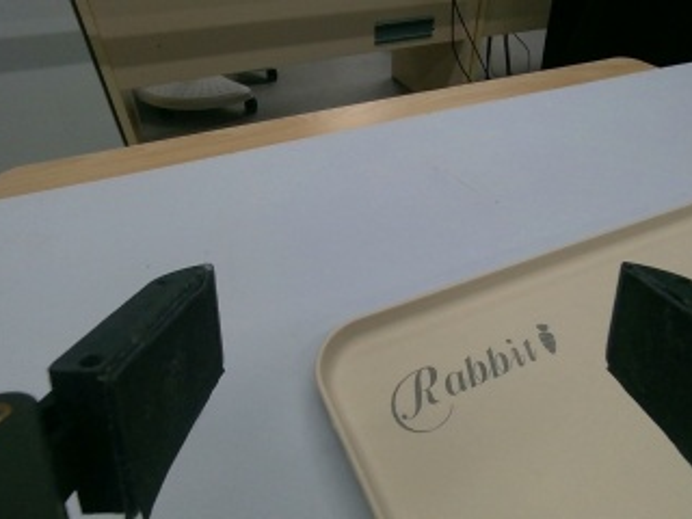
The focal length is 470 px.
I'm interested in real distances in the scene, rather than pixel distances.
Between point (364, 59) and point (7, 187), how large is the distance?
6.654 feet

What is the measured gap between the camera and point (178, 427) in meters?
0.081

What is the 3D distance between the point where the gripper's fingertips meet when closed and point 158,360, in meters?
0.059

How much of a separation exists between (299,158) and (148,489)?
35.6cm

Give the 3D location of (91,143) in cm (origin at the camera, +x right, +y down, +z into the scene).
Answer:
(-67.0, -30.6, 125.4)

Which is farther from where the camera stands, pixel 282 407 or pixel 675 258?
pixel 675 258

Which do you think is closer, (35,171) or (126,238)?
(126,238)

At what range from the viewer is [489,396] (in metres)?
0.223

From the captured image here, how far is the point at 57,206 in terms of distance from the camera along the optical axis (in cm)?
35.8

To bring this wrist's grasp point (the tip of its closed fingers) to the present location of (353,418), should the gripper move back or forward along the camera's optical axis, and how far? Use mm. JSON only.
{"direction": "forward", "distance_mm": 105}

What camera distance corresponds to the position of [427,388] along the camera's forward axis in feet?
0.747

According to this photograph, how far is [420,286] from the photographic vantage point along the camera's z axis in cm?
28.3

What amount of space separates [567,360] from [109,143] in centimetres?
132.6

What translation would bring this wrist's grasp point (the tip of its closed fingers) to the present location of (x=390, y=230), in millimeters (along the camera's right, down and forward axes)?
(16, -27, 213)

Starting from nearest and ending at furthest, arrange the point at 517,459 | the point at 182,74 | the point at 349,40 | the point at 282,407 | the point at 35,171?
the point at 517,459, the point at 282,407, the point at 35,171, the point at 182,74, the point at 349,40

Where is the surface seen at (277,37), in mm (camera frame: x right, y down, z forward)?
(-189, -620, 1310)

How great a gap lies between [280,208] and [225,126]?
1.472m

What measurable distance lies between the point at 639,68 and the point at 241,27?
1010 millimetres

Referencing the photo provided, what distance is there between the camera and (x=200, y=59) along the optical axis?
1.271m

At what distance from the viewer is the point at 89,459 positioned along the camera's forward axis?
0.067 meters

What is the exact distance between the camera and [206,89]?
1733 mm

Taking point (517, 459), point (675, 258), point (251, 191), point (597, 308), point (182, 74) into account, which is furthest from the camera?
point (182, 74)

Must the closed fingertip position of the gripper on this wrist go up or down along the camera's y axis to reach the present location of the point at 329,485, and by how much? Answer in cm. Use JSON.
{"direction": "down", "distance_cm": 8.8}

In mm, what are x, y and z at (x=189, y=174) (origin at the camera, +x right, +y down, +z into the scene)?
(-129, -71, 391)

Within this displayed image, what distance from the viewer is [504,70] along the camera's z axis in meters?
1.857

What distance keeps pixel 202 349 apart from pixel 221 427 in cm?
14.3
